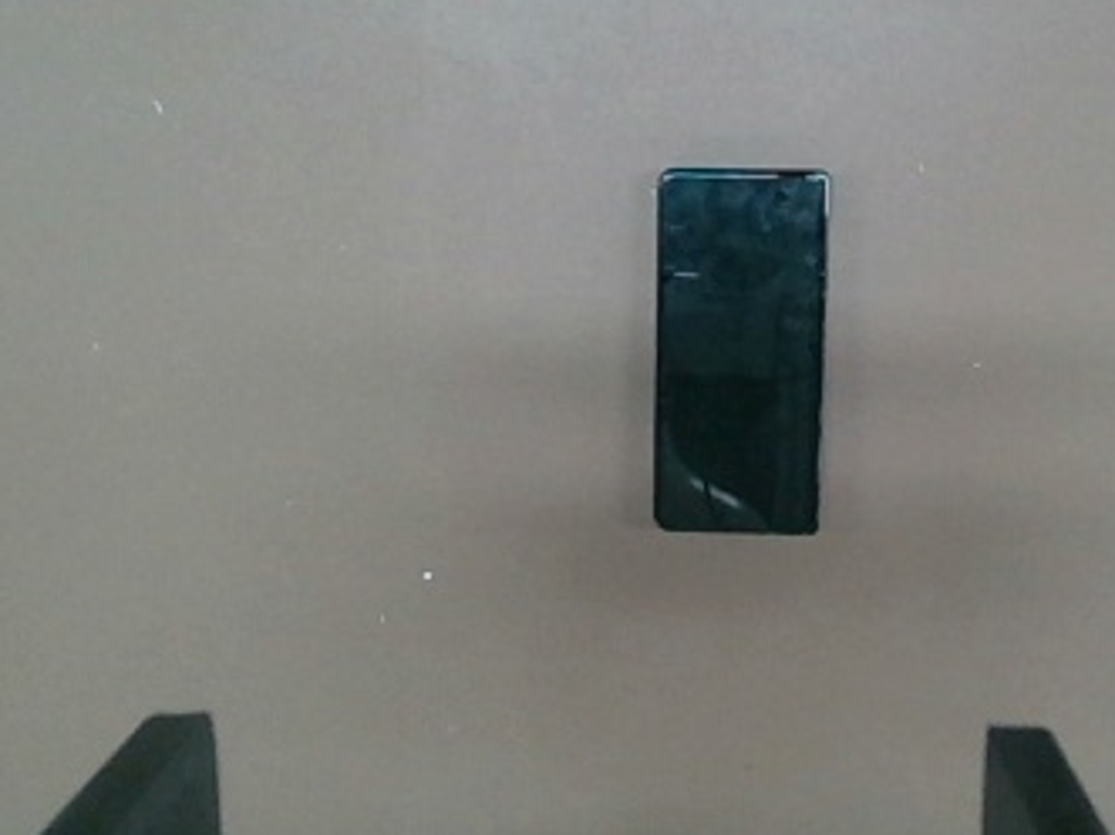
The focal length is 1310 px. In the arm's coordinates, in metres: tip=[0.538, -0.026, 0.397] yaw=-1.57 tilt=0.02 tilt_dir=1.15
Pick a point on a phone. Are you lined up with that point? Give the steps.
Phone: pixel (739, 335)
Where the gripper would land: (685, 323)
Offset right in the image ≈ 0.022 m
Offset up in the image ≈ -0.005 m
Image right, in the arm's axes = (cos(yaw), sin(yaw)) = (cos(-1.57), sin(-1.57)) = (0.001, -1.000)
Image up, in the arm's axes = (-sin(yaw), cos(yaw)) = (1.000, 0.001)
Move = offset right × image right + offset up × image up = 0.022 × (0.001, -1.000) + (-0.005) × (1.000, 0.001) = (-0.005, -0.022) m
Target = tip + move = (0.538, -0.026) + (-0.005, -0.022) = (0.533, -0.048) m
Distance to move = √((-0.005)² + (-0.022)²) = 0.023 m
Lined up (within 0.02 m)? 0.023 ≥ 0.02, so no
